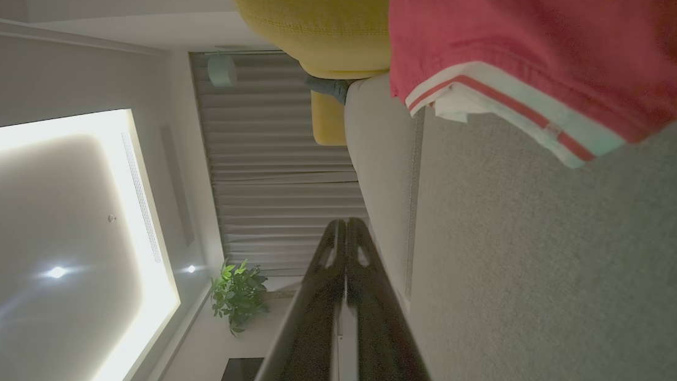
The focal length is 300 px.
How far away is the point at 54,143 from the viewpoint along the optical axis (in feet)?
7.024

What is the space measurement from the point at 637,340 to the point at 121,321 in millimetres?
3621

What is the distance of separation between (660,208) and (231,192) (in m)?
4.146

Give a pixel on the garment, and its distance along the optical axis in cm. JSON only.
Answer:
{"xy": [553, 38], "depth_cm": 10.1}

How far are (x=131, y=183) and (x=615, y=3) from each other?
355.8 cm

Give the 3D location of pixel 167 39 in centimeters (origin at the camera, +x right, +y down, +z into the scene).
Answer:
(-140.0, -123.4, 253.5)

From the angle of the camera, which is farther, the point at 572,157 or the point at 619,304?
the point at 619,304

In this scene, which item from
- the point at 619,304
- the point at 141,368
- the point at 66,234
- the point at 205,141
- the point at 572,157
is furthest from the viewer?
the point at 205,141

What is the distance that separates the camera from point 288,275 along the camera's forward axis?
14.488 ft

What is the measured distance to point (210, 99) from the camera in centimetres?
360.2

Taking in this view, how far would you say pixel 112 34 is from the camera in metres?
2.176

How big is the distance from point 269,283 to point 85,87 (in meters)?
2.981

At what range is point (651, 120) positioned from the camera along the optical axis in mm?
86

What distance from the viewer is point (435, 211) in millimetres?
332

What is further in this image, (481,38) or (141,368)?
(141,368)

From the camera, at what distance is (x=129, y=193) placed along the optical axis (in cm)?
293.3

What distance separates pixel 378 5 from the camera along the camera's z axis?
0.472 metres

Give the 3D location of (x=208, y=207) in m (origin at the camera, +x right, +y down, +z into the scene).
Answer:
(-1.704, 0.221, 4.003)
